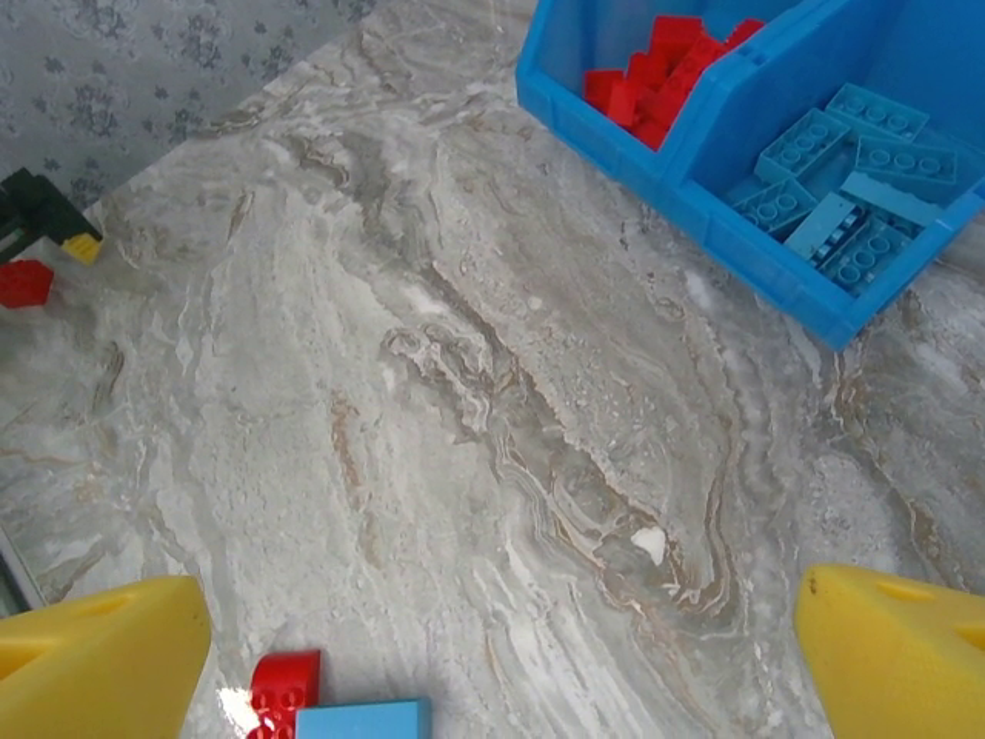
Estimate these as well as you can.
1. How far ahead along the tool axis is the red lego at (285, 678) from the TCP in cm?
15.3 cm
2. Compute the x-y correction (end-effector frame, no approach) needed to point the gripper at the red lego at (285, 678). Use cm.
Left by 11.4 cm; down by 21.8 cm
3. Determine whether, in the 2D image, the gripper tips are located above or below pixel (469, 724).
Above
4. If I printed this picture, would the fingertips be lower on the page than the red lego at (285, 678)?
No
